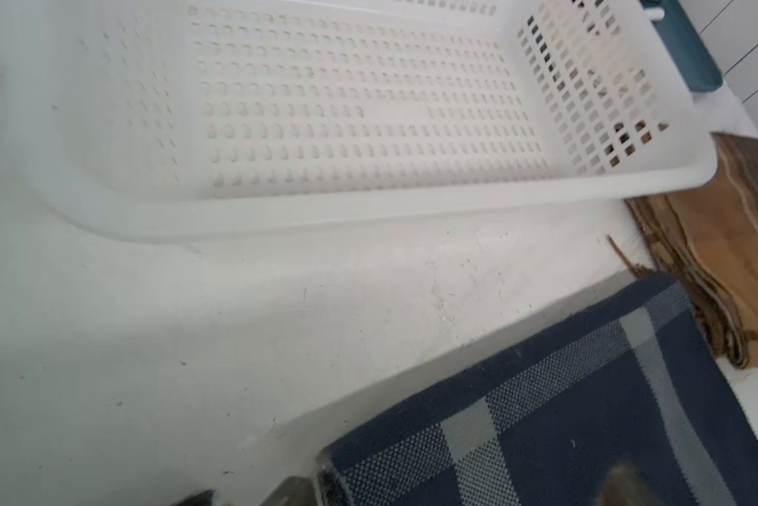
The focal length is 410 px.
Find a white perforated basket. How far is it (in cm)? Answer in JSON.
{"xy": [350, 210], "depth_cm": 15.1}
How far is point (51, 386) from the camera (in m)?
0.176
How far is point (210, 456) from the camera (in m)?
0.190
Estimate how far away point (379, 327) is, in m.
0.246
